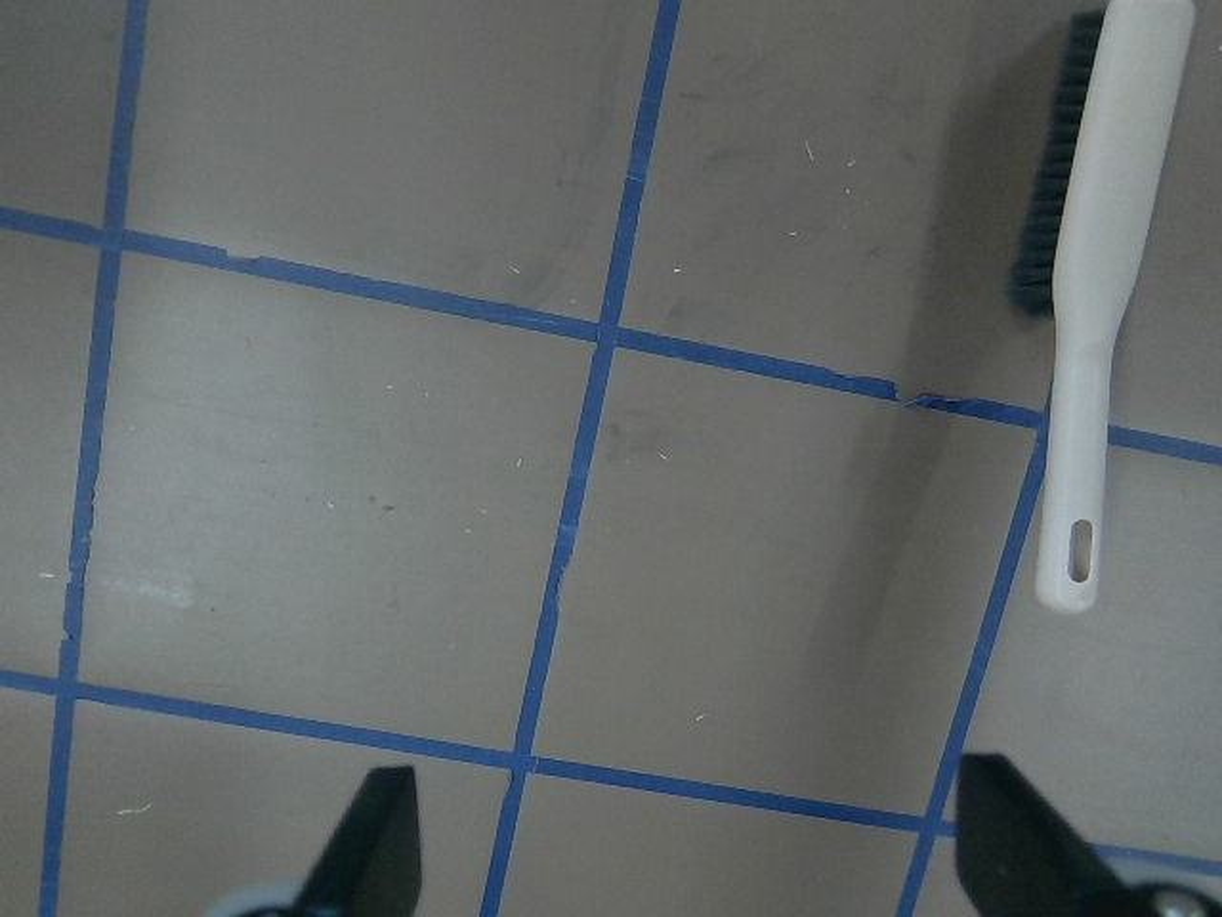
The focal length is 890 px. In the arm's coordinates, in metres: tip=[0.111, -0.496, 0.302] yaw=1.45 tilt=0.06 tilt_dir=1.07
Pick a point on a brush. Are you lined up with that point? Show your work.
Brush: at (1098, 287)
Going straight down, the gripper lands at: (611, 499)
Offset right in the picture ≈ 0.220 m
Offset up in the picture ≈ 0.100 m
Picture right, in the arm's axes = (cos(yaw), sin(yaw)) = (cos(1.45), sin(1.45)) = (0.121, 0.993)
Picture up, in the arm's axes = (-sin(yaw), cos(yaw)) = (-0.993, 0.121)
Move = offset right · picture right + offset up · picture up = 0.220 · (0.121, 0.993) + 0.100 · (-0.993, 0.121) = (-0.073, 0.231) m
Goal = tip + move = (0.111, -0.496) + (-0.073, 0.231) = (0.038, -0.265) m
Length of the move = √((-0.073)² + 0.231²) = 0.242 m
Lined up (within 0.02 m)? 0.242 ≥ 0.02, so no
